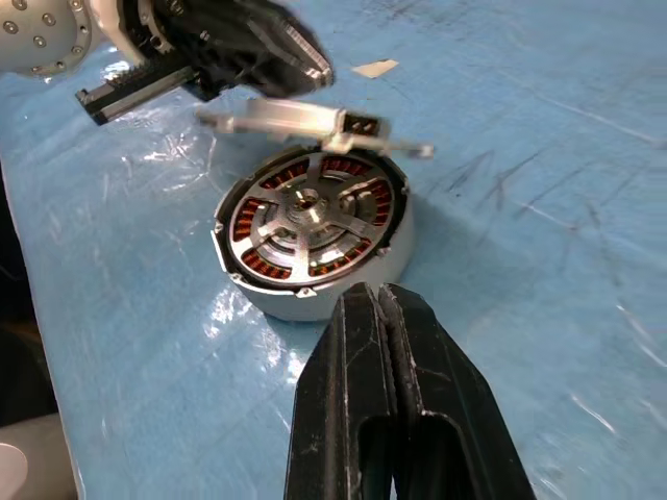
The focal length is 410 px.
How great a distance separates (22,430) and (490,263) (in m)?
0.401

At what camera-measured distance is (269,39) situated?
0.467ft

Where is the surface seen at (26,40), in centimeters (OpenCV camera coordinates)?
(-15.0, -10.5, 20.2)

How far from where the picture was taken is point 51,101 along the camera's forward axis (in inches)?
17.57

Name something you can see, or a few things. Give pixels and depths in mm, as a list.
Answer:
- half-lowered lid [314,124]: 148 mm
- motor housing [314,238]: 179 mm

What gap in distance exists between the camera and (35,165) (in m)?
0.367

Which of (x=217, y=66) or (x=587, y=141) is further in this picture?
(x=587, y=141)

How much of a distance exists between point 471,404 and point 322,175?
0.499ft

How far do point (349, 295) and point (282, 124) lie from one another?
0.089 metres

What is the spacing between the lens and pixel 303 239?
180 millimetres

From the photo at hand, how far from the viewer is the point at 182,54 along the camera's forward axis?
17.8 centimetres

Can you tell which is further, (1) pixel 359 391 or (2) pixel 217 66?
(2) pixel 217 66

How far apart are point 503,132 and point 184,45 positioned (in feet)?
0.573

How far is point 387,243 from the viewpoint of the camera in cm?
16.9

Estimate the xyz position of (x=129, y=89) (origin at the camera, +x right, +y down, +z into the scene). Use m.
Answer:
(-0.082, -0.067, 0.168)

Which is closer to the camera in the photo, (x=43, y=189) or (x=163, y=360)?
(x=163, y=360)

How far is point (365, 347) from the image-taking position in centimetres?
7.2

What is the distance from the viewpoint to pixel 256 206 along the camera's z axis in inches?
7.84
